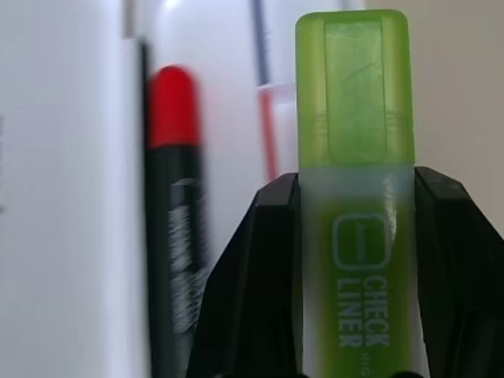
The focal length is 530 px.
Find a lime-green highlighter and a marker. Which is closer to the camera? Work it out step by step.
Lime-green highlighter: pixel (362, 337), depth: about 10.3 cm
Marker: pixel (173, 161), depth: about 17.7 cm
Comparison: 10.3 < 17.7
Answer: lime-green highlighter
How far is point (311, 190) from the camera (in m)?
0.106
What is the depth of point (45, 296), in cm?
15.4
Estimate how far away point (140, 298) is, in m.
0.171
